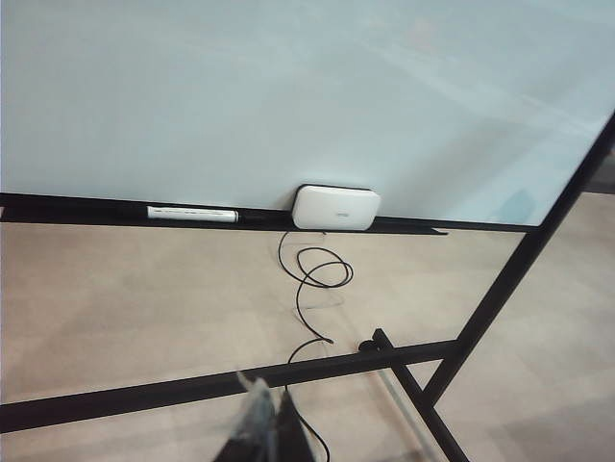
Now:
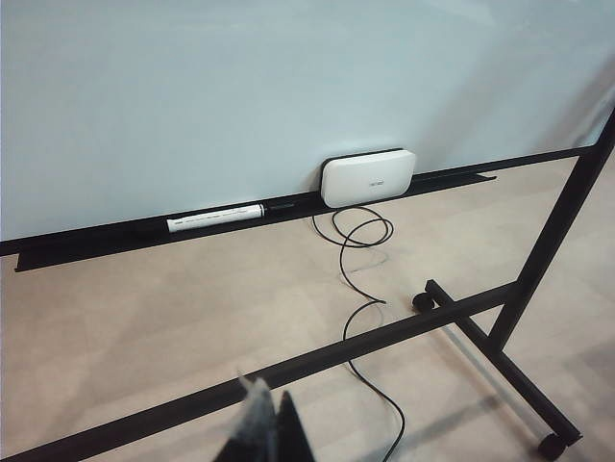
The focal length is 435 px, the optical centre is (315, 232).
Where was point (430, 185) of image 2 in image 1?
[390, 228]
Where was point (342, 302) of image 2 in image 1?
[290, 335]
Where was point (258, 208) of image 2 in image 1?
[232, 214]
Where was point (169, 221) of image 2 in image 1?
[149, 208]
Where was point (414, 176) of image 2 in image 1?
[377, 217]
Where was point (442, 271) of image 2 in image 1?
[391, 324]
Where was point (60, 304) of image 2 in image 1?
[7, 285]
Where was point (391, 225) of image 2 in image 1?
[351, 271]
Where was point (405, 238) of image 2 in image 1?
[362, 286]
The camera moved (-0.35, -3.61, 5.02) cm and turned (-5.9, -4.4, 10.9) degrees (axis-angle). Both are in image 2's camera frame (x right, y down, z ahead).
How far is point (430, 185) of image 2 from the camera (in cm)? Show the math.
In image 1: (390, 228)
Lens distortion: small
With the camera's turn undone = (390, 228) rotated by (5.9, 4.4, -10.9) degrees = (419, 165)
Parallax in y = 165 − 185 = -20 px
Pixels from centre = 165 − 232 = -67 px
Depth = (focal length × move down − pixels from centre × move ahead) ÷ parallax = (435 × (-3.61) − (-67) × 5.02) ÷ (-20) = (-1570.35 − (-336.34)) ÷ (-20) = -1234.01 ÷ (-20) = 61.7 cm
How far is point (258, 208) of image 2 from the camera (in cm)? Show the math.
In image 1: (232, 214)
Lens distortion: small
With the camera's turn undone = (232, 214) rotated by (5.9, 4.4, -10.9) degrees = (259, 182)
Parallax in y = 182 − 208 = -26 px
Pixels from centre = 182 − 232 = -50 px
Depth = (focal length × move down − pixels from centre × move ahead) ÷ parallax = (435 × (-3.61) − (-50) × 5.02) ÷ (-26) = (-1570.35 − (-251)) ÷ (-26) = -1319.35 ÷ (-26) = 50.7 cm
